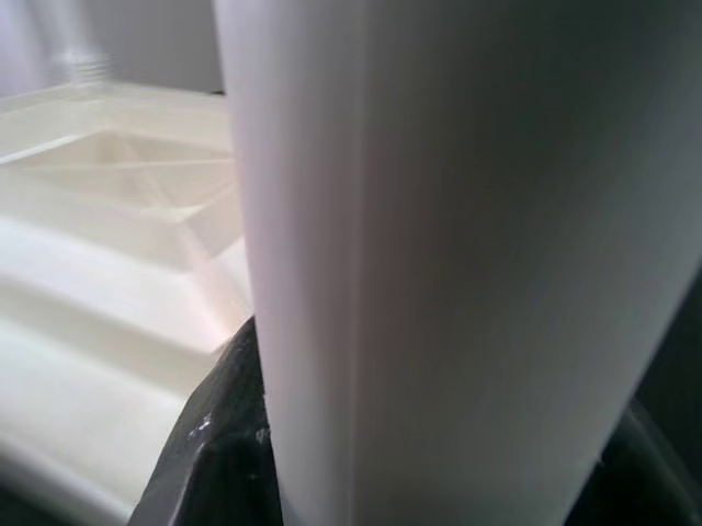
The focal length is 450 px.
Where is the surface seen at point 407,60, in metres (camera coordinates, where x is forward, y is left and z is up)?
(0.043, -0.005, 0.019)

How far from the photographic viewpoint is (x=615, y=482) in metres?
0.061

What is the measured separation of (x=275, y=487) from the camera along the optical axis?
6.3cm

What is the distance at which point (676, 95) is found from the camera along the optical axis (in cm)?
4.4

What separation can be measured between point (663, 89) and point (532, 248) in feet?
0.064

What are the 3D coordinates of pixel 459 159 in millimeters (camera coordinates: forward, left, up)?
(45, -11, 10)

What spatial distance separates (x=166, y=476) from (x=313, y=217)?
1.48 inches

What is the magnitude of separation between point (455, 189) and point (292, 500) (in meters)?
0.049

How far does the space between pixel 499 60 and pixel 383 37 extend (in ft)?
0.036

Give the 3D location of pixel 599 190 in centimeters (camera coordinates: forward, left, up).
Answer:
(4.7, -2.7, 0.7)

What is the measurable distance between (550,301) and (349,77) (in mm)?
34

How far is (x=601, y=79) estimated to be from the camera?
42 millimetres

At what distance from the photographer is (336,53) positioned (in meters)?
0.044

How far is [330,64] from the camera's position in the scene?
45 mm

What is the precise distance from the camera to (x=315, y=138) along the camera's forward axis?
4.9 centimetres

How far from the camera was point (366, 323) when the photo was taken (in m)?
0.055

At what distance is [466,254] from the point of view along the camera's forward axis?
0.049 m
